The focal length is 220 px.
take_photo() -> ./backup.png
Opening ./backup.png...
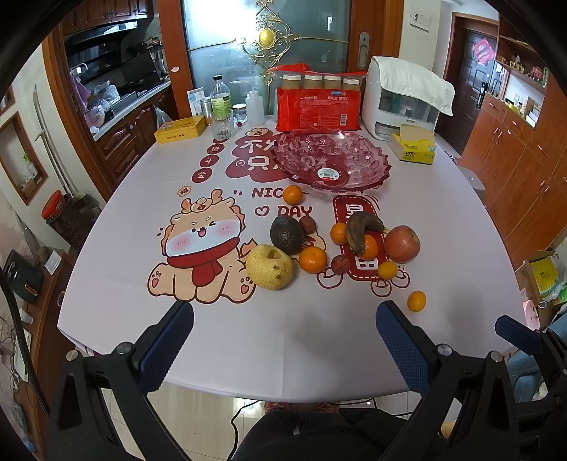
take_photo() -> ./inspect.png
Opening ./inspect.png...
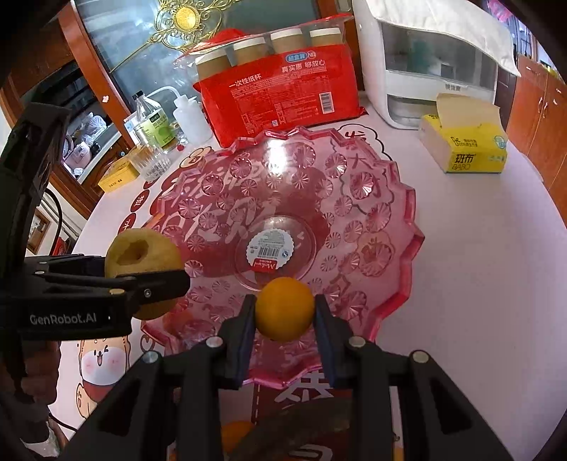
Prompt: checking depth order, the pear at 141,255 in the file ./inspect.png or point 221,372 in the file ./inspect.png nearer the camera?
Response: Going with point 221,372 in the file ./inspect.png.

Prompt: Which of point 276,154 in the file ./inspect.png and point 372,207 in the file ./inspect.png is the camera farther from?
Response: Point 276,154 in the file ./inspect.png is deeper.

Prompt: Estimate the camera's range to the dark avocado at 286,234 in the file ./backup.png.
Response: Its depth is about 348 millimeters.

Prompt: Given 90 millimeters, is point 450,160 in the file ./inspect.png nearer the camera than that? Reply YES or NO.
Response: NO.

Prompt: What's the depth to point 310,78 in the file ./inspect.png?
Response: Maybe 283 millimeters.

